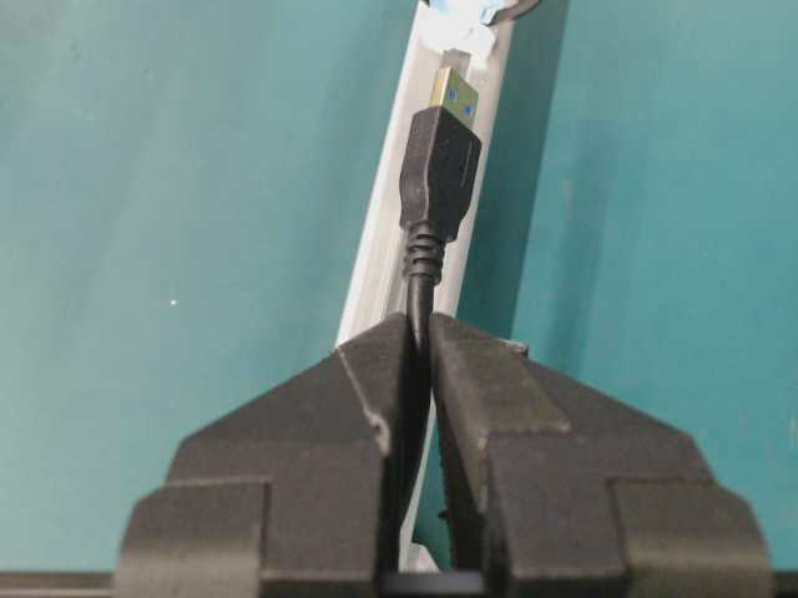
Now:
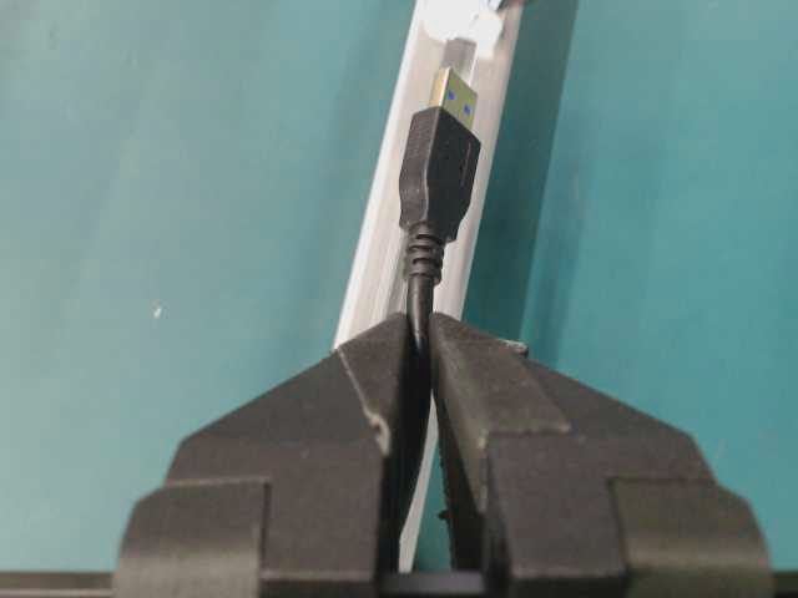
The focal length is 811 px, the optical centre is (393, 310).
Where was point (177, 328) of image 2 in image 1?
[189, 321]
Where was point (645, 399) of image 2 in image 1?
[632, 390]
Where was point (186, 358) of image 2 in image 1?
[197, 349]
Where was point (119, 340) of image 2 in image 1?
[133, 332]
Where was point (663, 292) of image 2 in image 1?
[649, 289]
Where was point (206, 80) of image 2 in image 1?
[217, 90]
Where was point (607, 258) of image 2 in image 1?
[596, 257]
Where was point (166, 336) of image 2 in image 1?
[178, 329]
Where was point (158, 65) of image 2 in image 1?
[172, 76]
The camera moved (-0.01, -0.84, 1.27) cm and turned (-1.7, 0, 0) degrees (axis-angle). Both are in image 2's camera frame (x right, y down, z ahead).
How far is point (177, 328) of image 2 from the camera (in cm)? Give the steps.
In image 1: (189, 321)
Lens distortion: small
Corrected for the turn = (189, 321) rotated by (1.7, 0, 0) degrees = (189, 297)
Disparity in y = 297 - 328 = -31 px
Pixels from centre = 297 - 310 = -13 px
Depth = (focal length * move down - pixels from centre * move ahead) / disparity = (811 * (-0.84) - (-13) * 1.27) / (-31) = (-681.24 - (-16.51)) / (-31) = -664.73 / (-31) = 21.4 cm
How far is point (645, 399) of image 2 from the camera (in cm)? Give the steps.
In image 1: (632, 390)
Lens distortion: small
Corrected for the turn = (632, 390) rotated by (1.7, 0, 0) degrees = (631, 366)
Disparity in y = 366 - 399 = -33 px
Pixels from centre = 366 - 310 = 56 px
Depth = (focal length * move down - pixels from centre * move ahead) / disparity = (811 * (-0.84) - 56 * 1.27) / (-33) = (-681.24 - 71.12) / (-33) = -752.36 / (-33) = 22.8 cm
